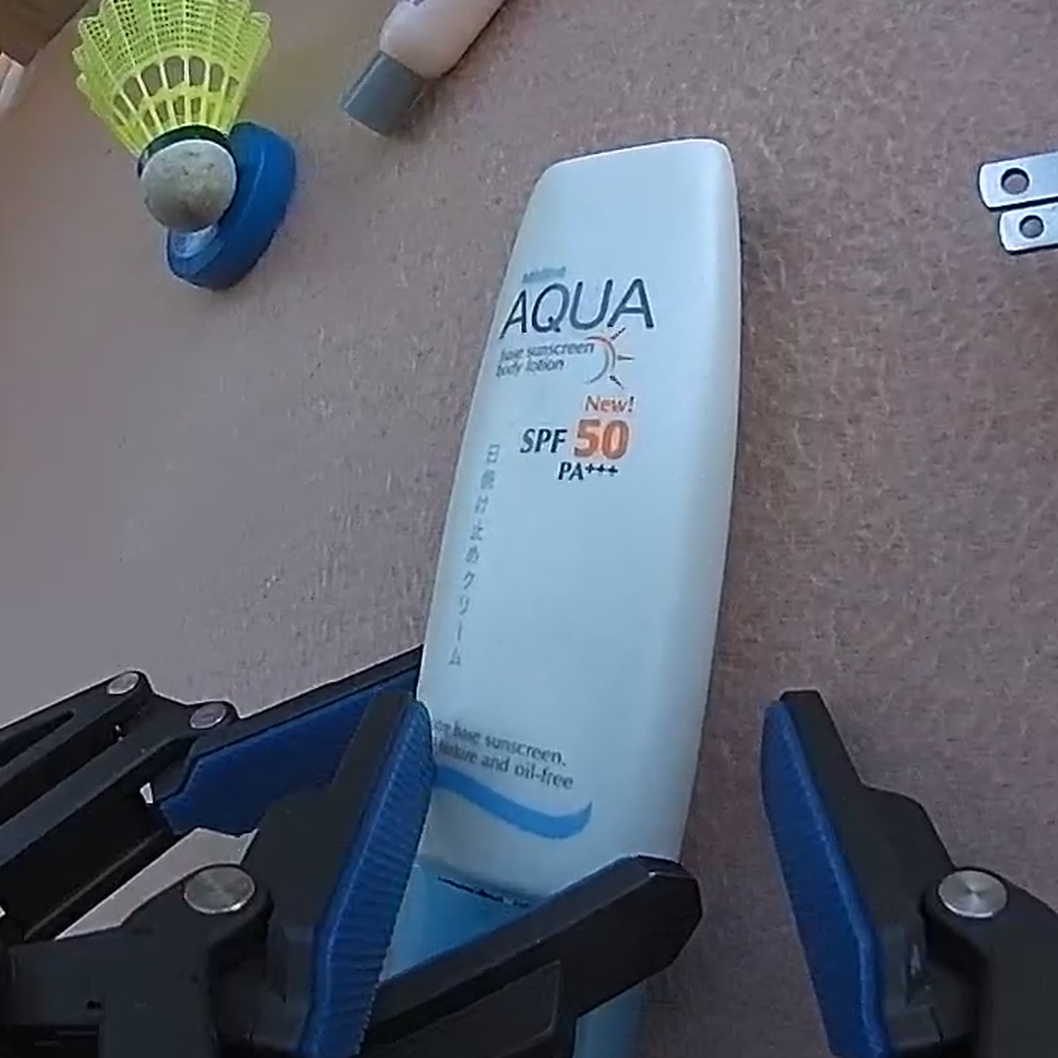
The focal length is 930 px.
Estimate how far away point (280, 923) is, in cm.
7.3
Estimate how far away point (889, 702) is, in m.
0.119
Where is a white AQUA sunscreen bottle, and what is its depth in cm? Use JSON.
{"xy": [574, 610], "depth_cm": 12.0}
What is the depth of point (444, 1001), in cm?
9.1
